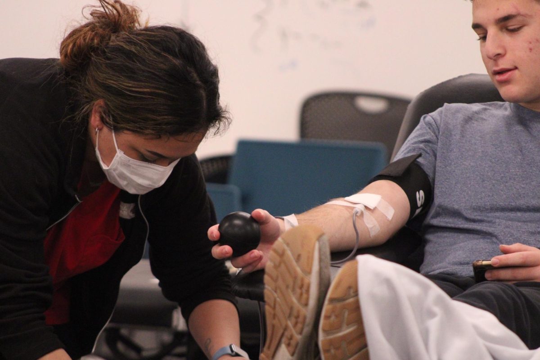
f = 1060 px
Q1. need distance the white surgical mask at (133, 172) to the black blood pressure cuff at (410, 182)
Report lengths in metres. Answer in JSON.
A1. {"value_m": 0.53}

